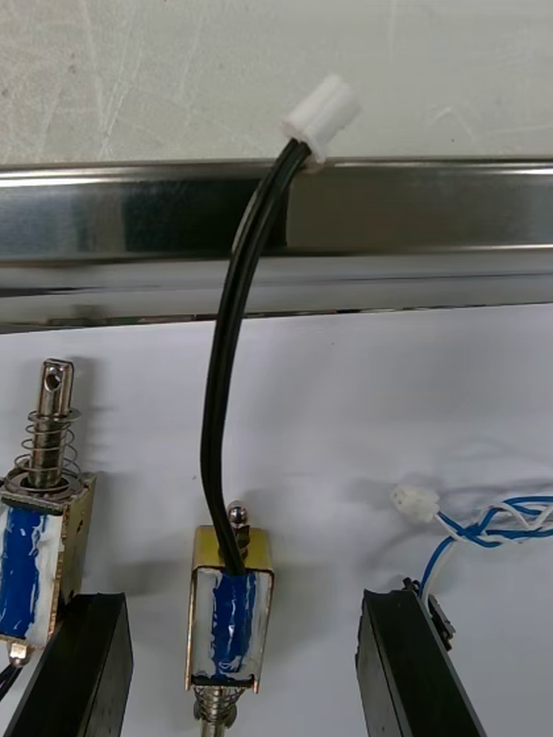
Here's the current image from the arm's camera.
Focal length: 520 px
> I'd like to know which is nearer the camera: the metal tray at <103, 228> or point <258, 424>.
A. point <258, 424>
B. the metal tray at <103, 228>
B. the metal tray at <103, 228>
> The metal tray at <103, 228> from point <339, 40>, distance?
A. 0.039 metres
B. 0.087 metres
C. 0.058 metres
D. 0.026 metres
C. 0.058 metres
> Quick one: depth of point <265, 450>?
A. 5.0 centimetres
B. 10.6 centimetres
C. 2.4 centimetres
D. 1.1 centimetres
B. 10.6 centimetres
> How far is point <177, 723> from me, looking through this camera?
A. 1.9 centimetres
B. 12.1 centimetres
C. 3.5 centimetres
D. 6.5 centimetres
B. 12.1 centimetres
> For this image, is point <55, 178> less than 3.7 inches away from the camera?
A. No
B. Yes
B. Yes
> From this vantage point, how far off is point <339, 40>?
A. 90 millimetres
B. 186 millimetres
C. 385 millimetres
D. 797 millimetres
A. 90 millimetres
